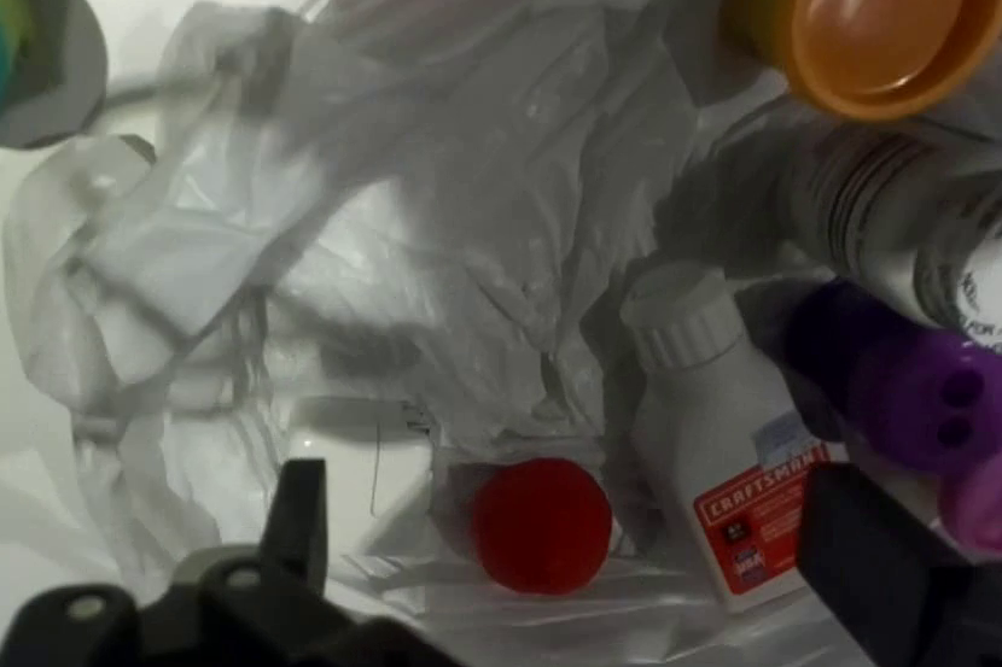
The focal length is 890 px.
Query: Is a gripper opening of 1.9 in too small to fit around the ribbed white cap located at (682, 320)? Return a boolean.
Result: False
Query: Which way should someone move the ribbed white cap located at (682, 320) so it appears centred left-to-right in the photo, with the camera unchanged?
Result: left
